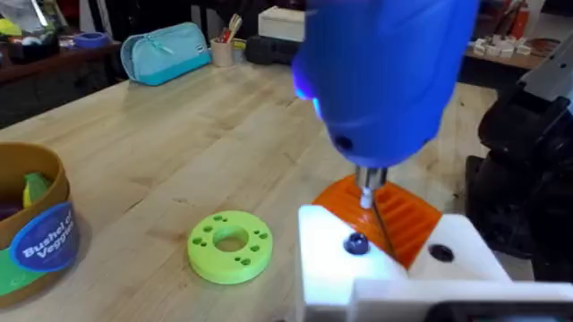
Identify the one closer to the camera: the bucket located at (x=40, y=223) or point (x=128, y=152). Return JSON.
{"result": "bucket located at (x=40, y=223)"}
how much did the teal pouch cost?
can't tell the price from a photo.
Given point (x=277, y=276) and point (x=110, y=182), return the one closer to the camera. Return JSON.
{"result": "point (x=277, y=276)"}
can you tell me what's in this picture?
a wooden table with a green ring with holes in it, a veggie tub on the left, a teal pouch at the back, and a gripper with orange and white parts in front of a big blue object.
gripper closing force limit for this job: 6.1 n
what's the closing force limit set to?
6.1 n
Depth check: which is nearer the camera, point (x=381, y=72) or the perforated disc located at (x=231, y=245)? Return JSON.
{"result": "point (x=381, y=72)"}
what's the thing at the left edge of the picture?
a tub labelled bushel of veggies
